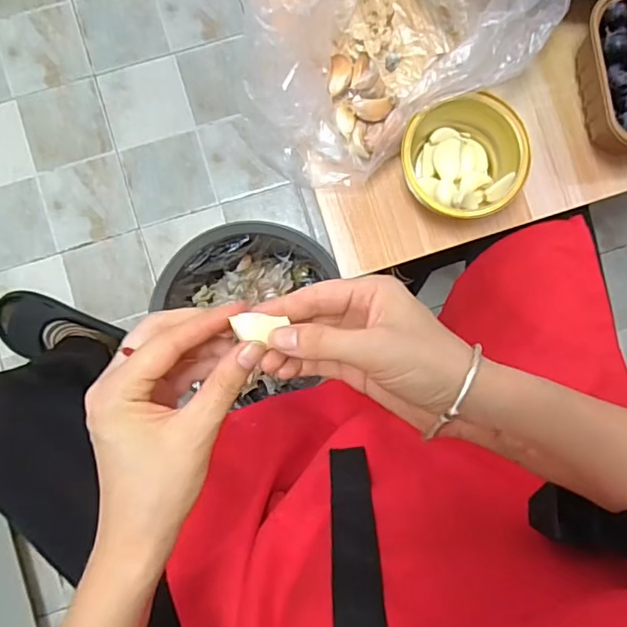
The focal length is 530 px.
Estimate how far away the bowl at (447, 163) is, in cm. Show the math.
Endpoints: (400, 155), (531, 155)
Real span ≈ 10.6 cm
Span in pixels = 531 - 400 = 131 px
Depth = focal length * real span / span in pixels = 530 * 10.6 / 131 = 42.9 cm
